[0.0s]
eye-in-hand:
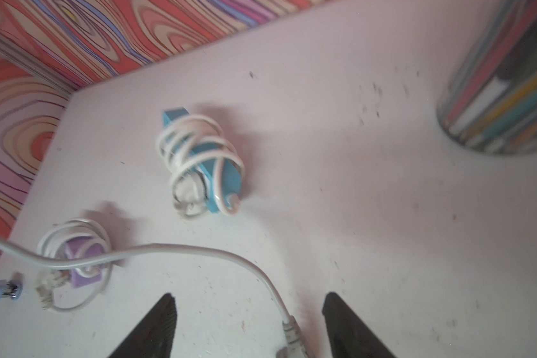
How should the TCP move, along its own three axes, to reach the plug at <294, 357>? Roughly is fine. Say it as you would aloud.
Right: forty-one millimetres, down: one hundred twenty-seven millimetres, forward: forty-five millimetres.
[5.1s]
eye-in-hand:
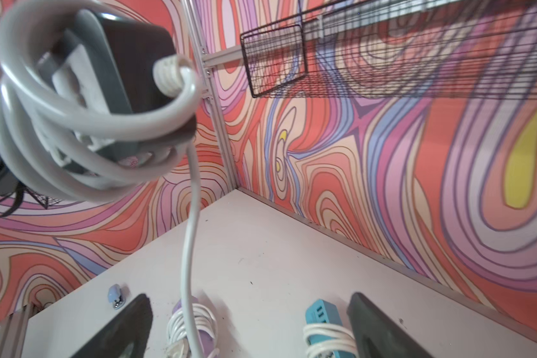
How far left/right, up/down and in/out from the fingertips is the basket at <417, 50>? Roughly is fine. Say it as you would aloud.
Right: two hundred fifty-eight millimetres, up: one hundred ten millimetres, forward: three hundred twenty-one millimetres.
